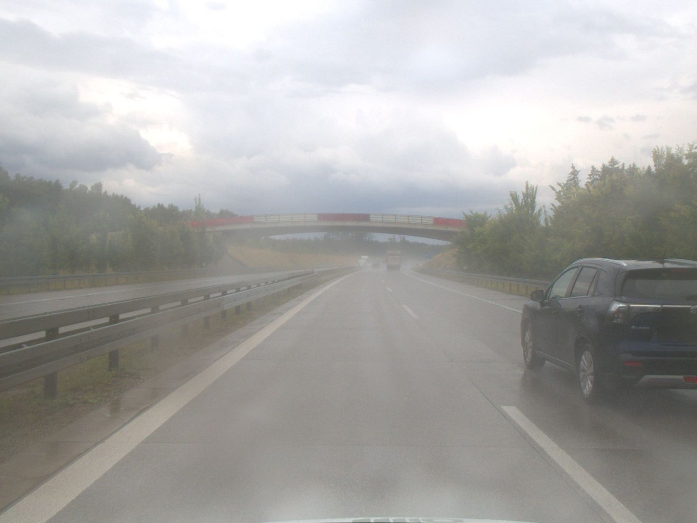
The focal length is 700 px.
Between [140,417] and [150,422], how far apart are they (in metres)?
0.29

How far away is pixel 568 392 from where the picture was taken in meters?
8.11

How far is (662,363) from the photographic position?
227 inches

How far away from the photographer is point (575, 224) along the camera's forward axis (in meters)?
35.6

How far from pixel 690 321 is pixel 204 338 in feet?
32.6

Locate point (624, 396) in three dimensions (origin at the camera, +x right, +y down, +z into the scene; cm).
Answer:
(227, 106, 574)

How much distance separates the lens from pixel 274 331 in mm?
15478

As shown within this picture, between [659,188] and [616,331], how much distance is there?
24867mm

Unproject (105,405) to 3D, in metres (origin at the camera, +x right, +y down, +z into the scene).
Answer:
(-2.60, 1.46, 7.64)

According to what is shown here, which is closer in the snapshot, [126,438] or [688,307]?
[688,307]

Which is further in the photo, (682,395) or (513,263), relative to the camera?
(513,263)

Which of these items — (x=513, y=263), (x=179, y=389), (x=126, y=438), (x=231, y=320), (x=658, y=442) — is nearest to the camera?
(x=658, y=442)

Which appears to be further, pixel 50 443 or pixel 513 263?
pixel 513 263

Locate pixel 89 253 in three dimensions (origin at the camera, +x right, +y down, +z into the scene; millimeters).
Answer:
(-17962, -576, 49413)

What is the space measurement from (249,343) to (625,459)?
28.0 ft

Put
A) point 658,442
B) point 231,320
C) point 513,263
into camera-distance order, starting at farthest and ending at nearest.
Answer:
point 513,263
point 231,320
point 658,442

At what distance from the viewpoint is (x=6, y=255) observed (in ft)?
127

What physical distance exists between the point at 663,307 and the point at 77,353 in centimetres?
579

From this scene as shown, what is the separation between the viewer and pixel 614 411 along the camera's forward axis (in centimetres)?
641

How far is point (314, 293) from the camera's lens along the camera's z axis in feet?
109

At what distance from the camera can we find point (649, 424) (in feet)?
19.1

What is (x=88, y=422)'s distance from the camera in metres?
6.95

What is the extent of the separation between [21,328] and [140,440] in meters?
1.70
